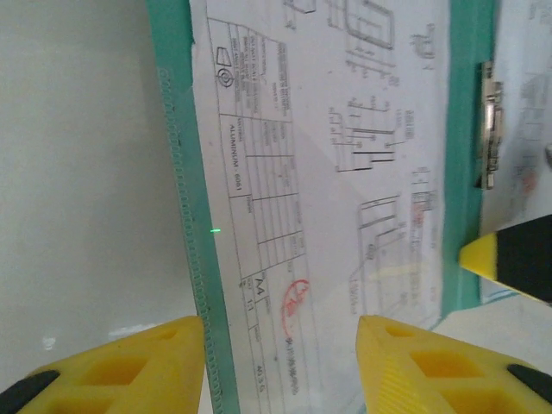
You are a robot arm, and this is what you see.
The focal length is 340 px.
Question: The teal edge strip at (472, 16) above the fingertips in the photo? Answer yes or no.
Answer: yes

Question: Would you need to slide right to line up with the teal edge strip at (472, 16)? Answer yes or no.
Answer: yes

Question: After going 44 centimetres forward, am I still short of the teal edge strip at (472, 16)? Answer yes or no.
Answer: no

